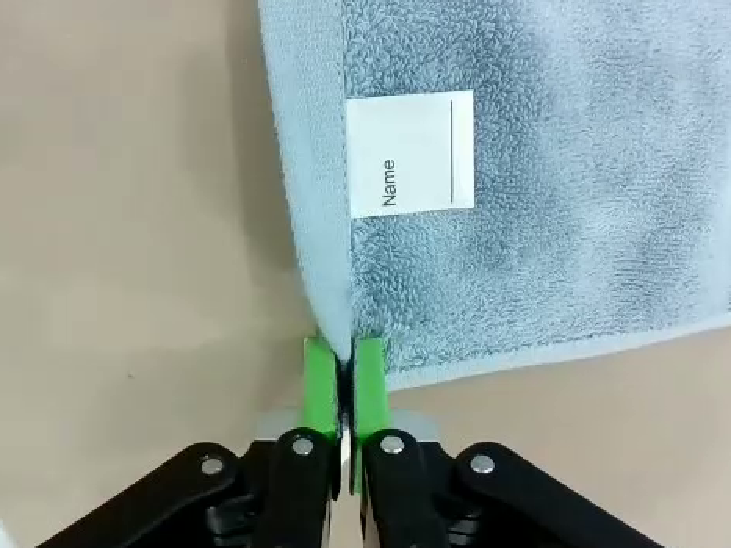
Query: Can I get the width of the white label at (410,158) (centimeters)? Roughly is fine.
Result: around 3 cm
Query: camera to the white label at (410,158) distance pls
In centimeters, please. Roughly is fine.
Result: around 14 cm
